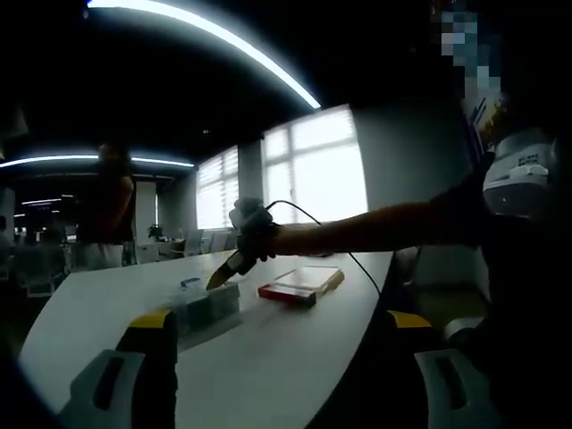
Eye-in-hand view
In the actual world, the point at (219, 256) is how far from the point at (400, 193)? 2.2 m.
In the actual world, the point at (248, 350) is how far from the point at (165, 167)? 6.4 m.
In the actual world, the point at (176, 149) is how far from the point at (139, 171)? 1.8 m.
